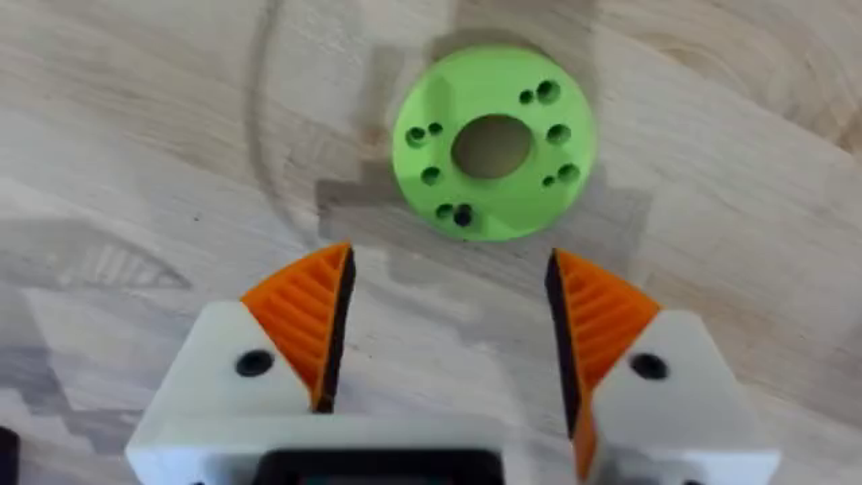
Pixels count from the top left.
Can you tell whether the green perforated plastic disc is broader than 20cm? no
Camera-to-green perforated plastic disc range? roughly 20.1cm
